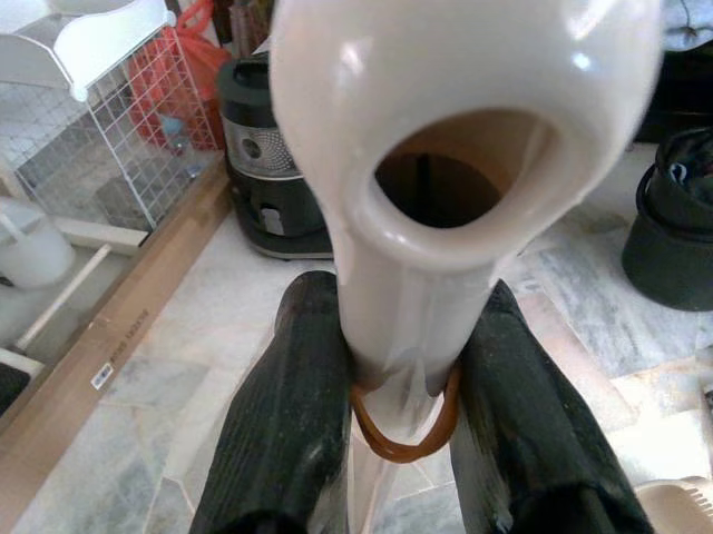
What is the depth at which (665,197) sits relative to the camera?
0.809 metres

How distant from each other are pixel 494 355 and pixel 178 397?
91.7 cm

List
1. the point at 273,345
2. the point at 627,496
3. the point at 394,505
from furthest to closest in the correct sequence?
the point at 394,505 > the point at 273,345 > the point at 627,496

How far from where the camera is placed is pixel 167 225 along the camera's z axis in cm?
103.7

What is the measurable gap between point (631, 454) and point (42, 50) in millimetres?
1184

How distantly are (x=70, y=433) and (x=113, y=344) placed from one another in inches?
6.79

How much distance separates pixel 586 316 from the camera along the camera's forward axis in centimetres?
91.2

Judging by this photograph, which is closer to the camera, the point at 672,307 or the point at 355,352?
the point at 355,352

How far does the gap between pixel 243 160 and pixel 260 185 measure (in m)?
0.058

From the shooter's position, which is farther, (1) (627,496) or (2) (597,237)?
(2) (597,237)

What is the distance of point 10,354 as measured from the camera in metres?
0.868

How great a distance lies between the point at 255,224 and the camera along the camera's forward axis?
1.027 m

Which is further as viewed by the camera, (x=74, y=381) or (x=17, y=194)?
(x=17, y=194)

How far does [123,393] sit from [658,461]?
3.186 ft

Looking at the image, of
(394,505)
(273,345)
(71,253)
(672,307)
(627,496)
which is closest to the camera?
(627,496)

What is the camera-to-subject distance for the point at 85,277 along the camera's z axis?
1021 millimetres

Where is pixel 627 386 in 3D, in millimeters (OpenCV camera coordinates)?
(491, 218, 819)

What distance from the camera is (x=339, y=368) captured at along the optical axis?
6.5 centimetres

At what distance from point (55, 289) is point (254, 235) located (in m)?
0.477

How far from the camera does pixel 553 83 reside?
0.049m

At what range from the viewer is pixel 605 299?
0.932 m

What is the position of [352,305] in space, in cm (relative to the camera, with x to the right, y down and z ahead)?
(-0.1, 0.5, 6.2)

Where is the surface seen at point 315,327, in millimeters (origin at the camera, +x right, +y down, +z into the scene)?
(-7, 9, 71)
